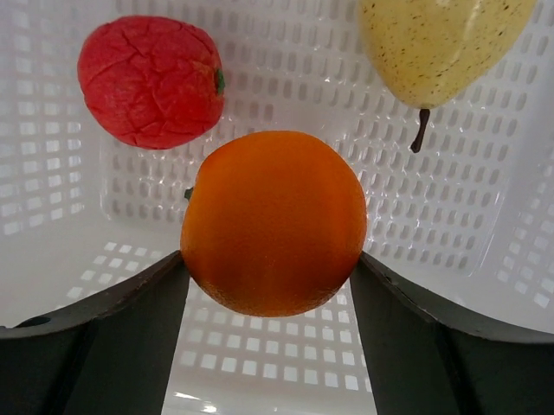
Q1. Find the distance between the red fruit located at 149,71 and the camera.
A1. 147 mm

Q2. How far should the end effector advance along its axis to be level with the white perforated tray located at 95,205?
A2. 73 mm

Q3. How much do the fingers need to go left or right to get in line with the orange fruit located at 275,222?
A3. 3 mm to the right

